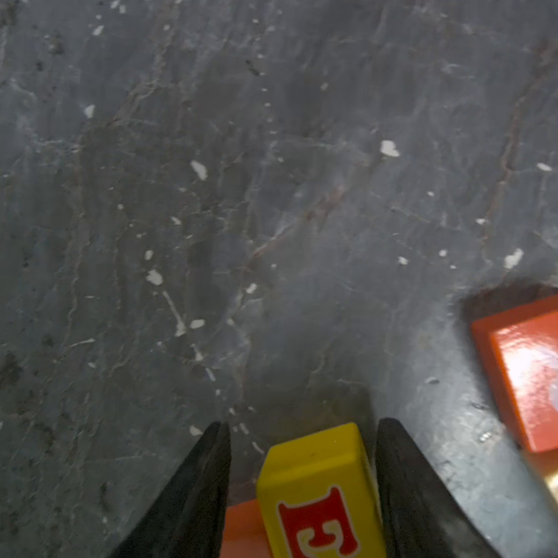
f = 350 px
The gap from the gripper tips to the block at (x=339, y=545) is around 2.2 centimeters.
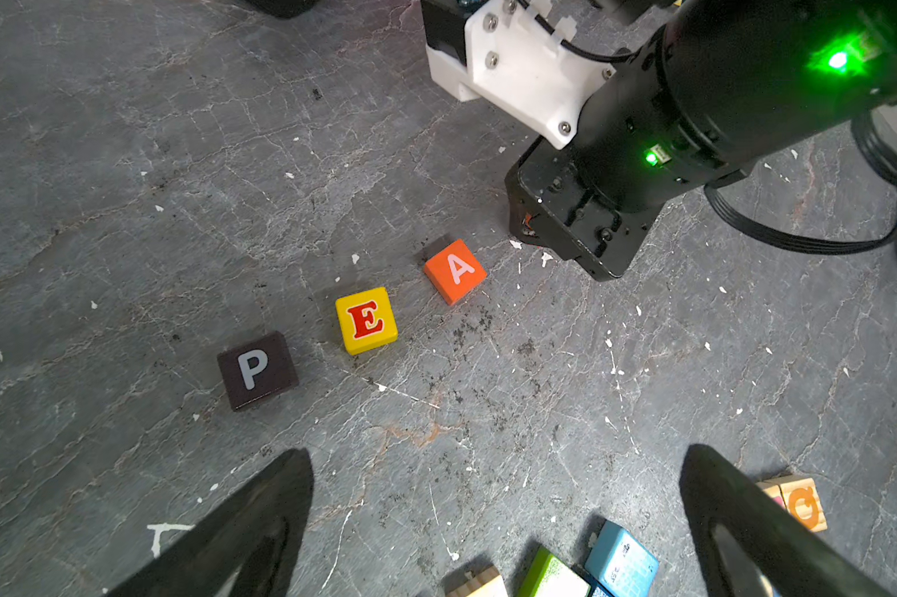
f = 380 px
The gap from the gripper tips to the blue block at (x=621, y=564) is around 17.4 centimeters.
